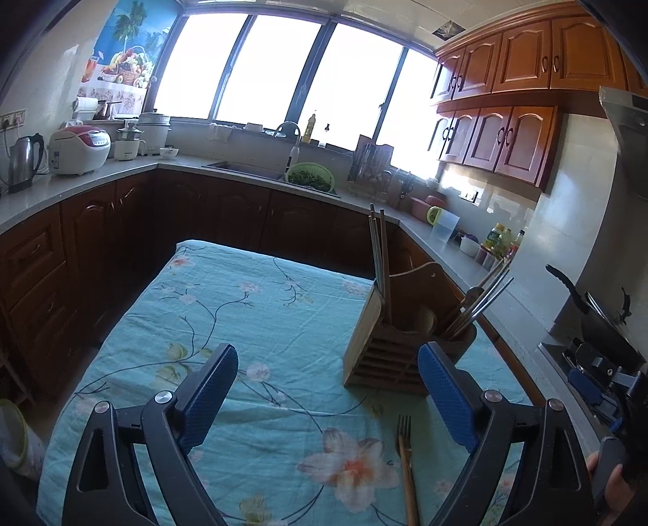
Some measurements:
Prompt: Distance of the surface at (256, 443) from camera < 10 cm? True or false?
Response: false

